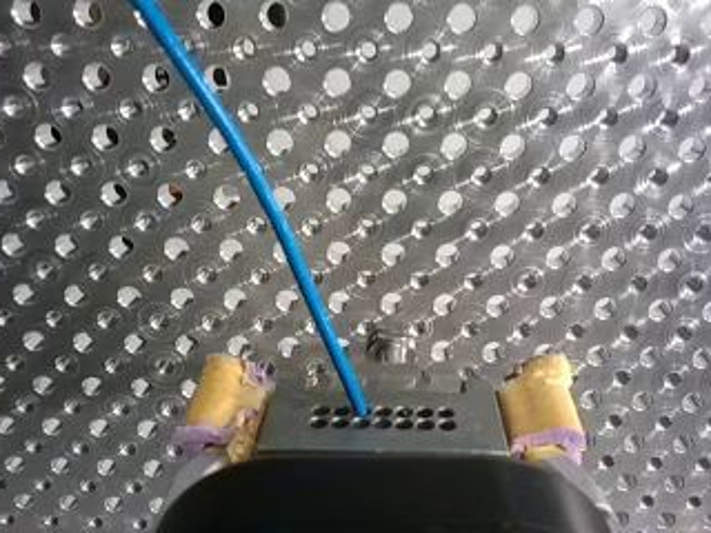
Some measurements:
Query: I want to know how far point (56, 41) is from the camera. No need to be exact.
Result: Approximately 9 inches.
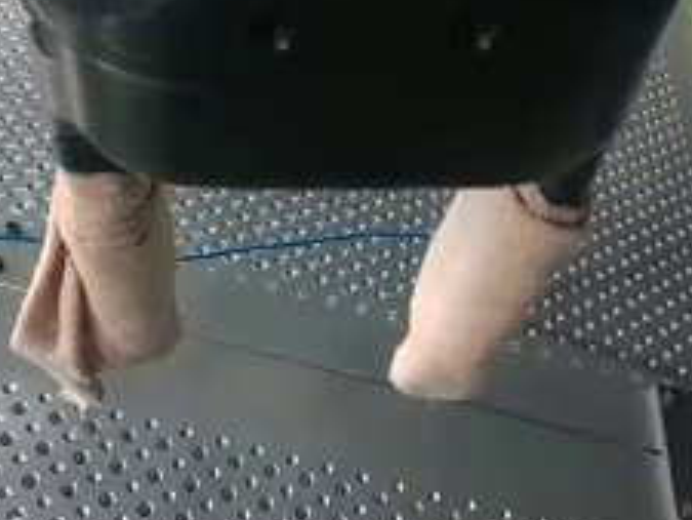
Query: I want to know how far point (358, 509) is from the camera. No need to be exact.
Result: Approximately 20 inches.
